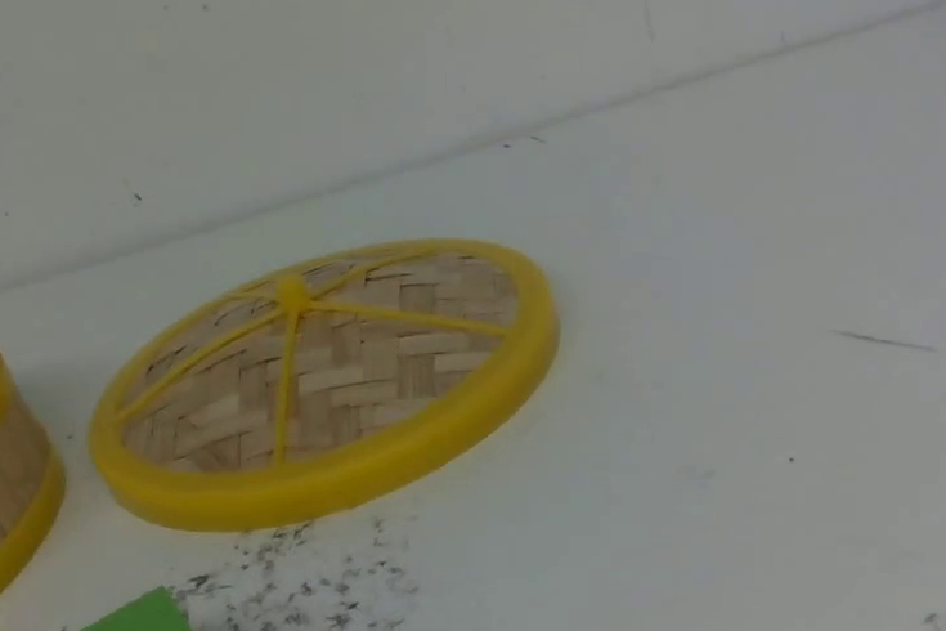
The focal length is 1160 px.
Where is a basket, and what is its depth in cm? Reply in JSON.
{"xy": [337, 376], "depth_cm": 48.5}
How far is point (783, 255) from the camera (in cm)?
51.9
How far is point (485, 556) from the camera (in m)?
0.403
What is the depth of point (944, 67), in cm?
64.7
